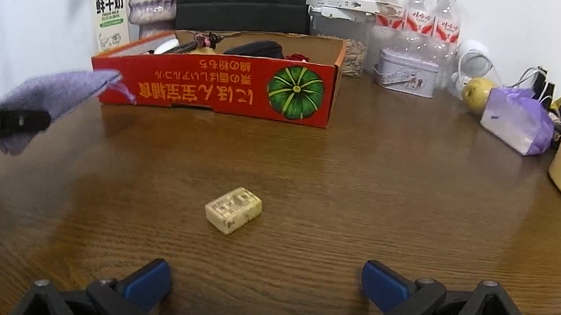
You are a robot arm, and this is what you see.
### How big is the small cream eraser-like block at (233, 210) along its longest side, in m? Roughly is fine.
0.03 m end to end.

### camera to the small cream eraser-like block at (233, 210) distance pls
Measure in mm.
I'd say 184 mm.

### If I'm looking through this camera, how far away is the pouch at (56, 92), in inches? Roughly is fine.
8 in or so.

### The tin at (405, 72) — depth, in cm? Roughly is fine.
It's 44 cm away.

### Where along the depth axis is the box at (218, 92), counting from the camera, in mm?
Maybe 315 mm.

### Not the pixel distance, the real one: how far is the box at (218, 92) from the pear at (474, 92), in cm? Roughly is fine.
I'd say 41 cm.

